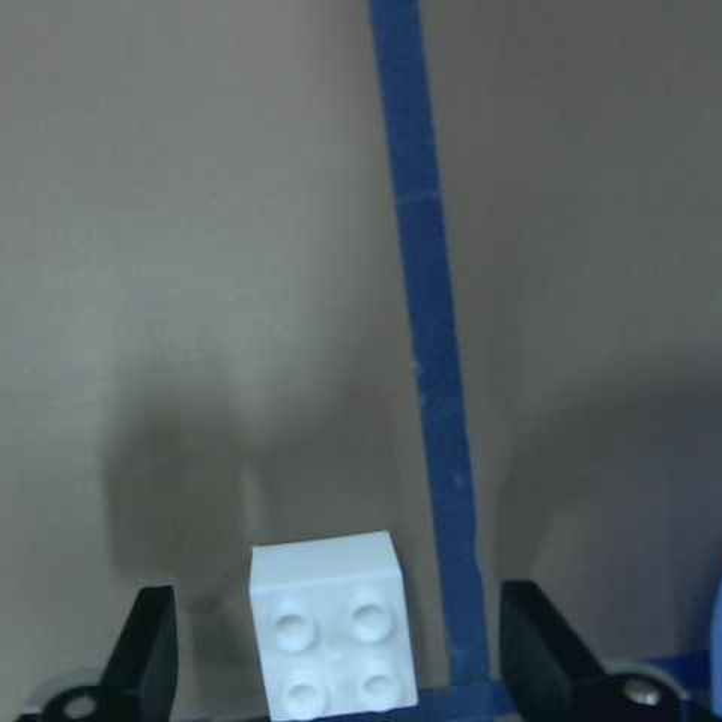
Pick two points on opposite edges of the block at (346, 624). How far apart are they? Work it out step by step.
Actual size: about 3.2 cm
Opposite edges: (256, 636), (407, 617)
Apparent size = sqrt((407 - 256)^2 + (636 - 617)^2) = 152 px
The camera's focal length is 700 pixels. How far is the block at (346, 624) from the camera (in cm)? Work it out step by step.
Depth = focal length * actual size / apparent size = 700 * 3.2 / 152 = 14.7 cm
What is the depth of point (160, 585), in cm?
16.6
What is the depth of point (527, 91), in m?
0.144
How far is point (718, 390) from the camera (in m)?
0.155
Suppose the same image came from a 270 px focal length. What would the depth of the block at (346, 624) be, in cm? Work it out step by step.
Depth = focal length * actual size / apparent size = 270 * 3.2 / 152 = 5.7 cm
